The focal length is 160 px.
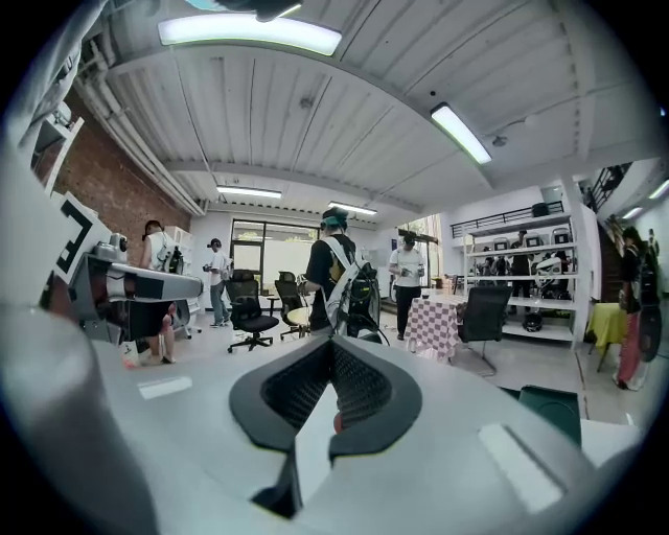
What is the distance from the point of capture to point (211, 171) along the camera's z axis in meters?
2.053

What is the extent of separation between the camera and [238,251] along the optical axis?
161.94 inches

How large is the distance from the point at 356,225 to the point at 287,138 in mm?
3317

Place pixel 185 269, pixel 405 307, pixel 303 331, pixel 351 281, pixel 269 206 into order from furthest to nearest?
pixel 269 206 → pixel 185 269 → pixel 405 307 → pixel 303 331 → pixel 351 281

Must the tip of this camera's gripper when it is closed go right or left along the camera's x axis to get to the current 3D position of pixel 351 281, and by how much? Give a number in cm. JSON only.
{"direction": "right", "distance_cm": 11.1}

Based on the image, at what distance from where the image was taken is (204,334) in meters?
2.096

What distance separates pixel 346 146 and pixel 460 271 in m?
6.013

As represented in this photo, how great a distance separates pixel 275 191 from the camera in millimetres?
2662

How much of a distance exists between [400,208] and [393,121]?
2.302 meters

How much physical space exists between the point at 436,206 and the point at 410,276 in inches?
94.59

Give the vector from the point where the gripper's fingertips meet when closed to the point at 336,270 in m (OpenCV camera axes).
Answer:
(0.027, -0.005, 0.805)

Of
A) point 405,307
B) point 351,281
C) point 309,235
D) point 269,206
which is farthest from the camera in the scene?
point 309,235

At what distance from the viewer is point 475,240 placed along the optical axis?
101.89 inches

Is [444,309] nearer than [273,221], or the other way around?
[444,309]

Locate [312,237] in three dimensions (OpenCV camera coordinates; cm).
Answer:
(-64.7, -75.7, 489.9)

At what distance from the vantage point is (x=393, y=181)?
2.770m

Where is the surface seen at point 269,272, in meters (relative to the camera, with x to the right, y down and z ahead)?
(-1.841, 0.303, 4.398)

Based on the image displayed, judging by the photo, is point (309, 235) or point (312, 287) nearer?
point (312, 287)

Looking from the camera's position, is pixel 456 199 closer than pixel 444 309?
No

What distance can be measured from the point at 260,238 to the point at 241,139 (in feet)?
9.711

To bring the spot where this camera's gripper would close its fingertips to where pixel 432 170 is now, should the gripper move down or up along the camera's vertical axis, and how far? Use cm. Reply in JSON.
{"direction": "up", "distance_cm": 162.2}

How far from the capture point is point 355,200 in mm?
3639

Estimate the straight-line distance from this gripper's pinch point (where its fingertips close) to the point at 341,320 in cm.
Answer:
75.3

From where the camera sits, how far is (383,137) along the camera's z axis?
1731mm

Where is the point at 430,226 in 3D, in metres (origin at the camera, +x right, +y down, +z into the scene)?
(3.756, -1.371, 5.459)

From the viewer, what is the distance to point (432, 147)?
1.731m

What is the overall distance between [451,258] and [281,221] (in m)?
6.056
